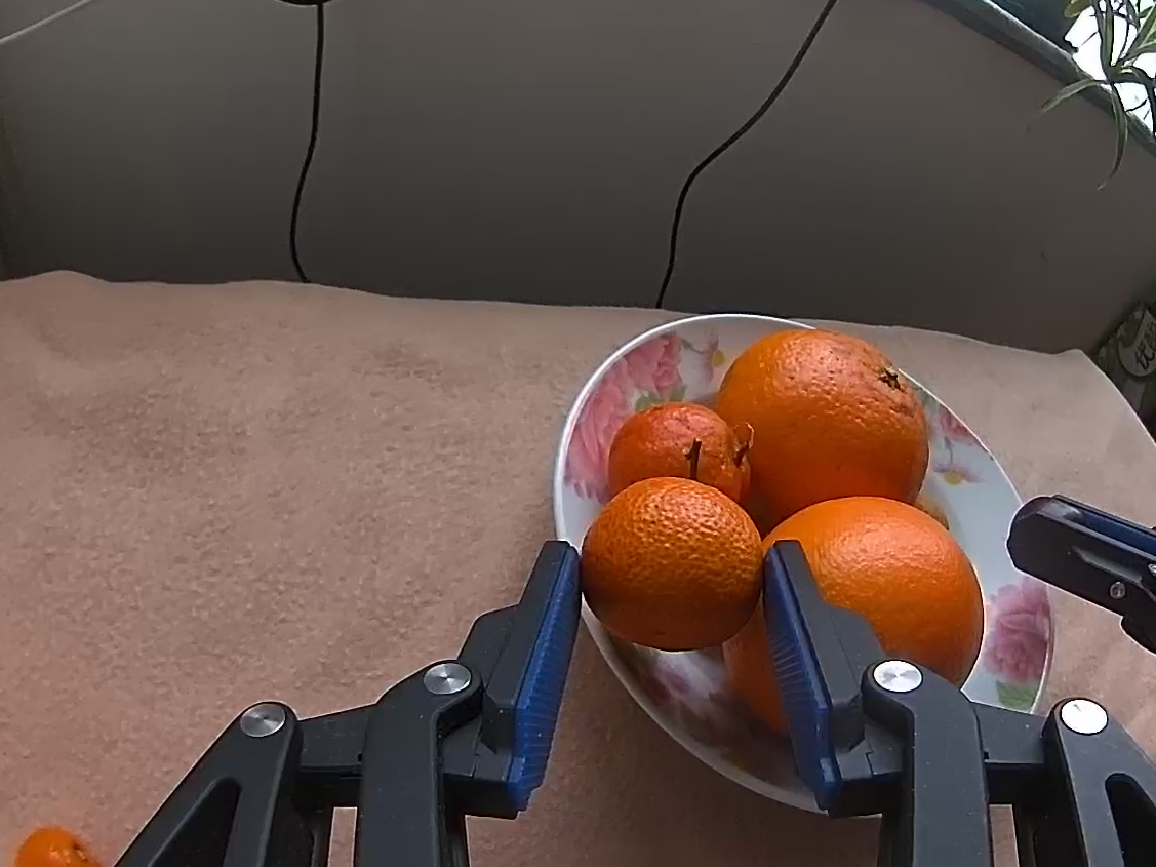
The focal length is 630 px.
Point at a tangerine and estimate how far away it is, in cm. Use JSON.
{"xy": [671, 561], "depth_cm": 11.0}
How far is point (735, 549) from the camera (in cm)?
11.4
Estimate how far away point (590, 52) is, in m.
0.302
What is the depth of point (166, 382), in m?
0.160
